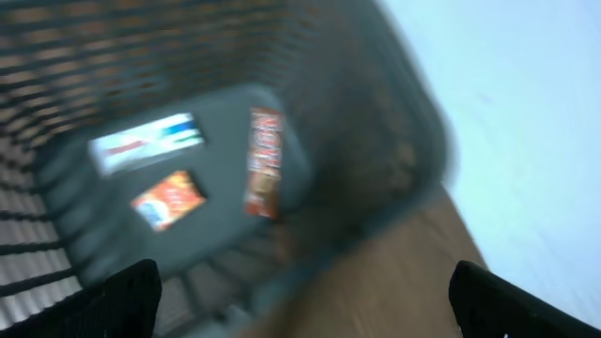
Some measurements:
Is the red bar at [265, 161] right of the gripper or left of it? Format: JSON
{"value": "left"}
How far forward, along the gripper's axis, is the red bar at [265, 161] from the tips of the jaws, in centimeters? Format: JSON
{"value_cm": 36.4}
